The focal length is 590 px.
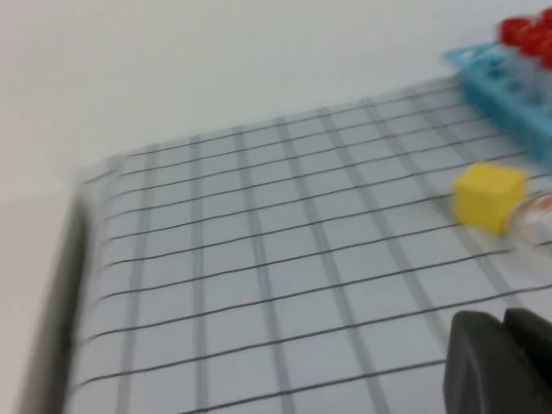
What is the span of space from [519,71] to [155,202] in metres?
0.336

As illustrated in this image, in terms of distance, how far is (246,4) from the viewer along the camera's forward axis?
1.954ft

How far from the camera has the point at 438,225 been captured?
442mm

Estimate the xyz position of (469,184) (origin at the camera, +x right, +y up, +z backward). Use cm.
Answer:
(13.4, 1.6, -41.2)

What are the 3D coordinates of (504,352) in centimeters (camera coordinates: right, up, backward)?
(3.5, -2.3, -9.3)

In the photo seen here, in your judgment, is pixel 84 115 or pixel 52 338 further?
pixel 84 115

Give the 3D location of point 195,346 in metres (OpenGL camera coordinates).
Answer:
(-0.053, -0.091, -0.387)

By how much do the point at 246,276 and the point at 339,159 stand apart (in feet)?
0.588

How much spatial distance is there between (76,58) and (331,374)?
1.412 ft

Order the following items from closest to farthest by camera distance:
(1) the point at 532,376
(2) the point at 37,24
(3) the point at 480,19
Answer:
(1) the point at 532,376 < (2) the point at 37,24 < (3) the point at 480,19

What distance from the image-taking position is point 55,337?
52.4 cm

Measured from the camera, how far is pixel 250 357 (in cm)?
36.7

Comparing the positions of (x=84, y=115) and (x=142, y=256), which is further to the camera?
(x=84, y=115)

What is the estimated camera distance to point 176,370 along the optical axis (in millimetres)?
371

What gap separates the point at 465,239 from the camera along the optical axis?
42.1 cm

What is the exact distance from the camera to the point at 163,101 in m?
0.640

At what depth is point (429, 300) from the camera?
0.377 m

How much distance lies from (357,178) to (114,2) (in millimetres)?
294

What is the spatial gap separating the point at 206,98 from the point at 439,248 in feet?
1.081

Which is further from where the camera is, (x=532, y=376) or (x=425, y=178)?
(x=425, y=178)

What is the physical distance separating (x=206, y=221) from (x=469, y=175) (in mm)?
224

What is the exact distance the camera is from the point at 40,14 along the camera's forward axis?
1.894 feet

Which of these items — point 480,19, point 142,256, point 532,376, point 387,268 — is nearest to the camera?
point 532,376
